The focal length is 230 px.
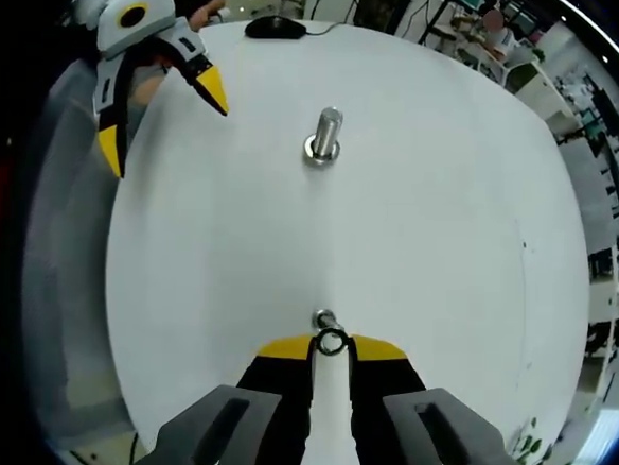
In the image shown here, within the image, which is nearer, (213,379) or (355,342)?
(355,342)

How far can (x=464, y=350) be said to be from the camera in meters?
0.192

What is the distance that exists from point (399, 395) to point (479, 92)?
1.931ft

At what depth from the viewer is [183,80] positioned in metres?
0.244

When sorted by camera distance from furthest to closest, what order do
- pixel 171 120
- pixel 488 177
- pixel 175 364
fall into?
pixel 488 177 → pixel 171 120 → pixel 175 364

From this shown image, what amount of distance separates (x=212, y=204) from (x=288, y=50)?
283 millimetres

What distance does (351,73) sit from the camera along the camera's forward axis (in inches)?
10.73

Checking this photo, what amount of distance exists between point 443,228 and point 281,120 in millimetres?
224

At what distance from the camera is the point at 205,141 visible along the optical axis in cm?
22.0

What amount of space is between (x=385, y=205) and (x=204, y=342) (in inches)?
8.79

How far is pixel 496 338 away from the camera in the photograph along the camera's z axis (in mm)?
199

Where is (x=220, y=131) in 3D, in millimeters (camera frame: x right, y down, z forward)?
(-102, -116, 225)

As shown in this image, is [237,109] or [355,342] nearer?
[355,342]

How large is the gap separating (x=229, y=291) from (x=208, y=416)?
0.492 ft

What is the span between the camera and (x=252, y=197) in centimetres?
21.0

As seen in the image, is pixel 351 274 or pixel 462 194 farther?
pixel 462 194

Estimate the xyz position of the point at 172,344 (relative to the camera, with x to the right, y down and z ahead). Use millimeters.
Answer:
(-134, 105, 167)

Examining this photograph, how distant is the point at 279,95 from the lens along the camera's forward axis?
246mm

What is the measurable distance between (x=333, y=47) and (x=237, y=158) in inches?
10.93

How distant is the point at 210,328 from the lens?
176 millimetres

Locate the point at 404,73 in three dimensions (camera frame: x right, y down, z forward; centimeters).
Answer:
(15.8, -27.7, 29.3)

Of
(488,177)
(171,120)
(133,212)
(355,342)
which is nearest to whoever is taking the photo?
(355,342)

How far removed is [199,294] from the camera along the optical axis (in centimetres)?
18.3
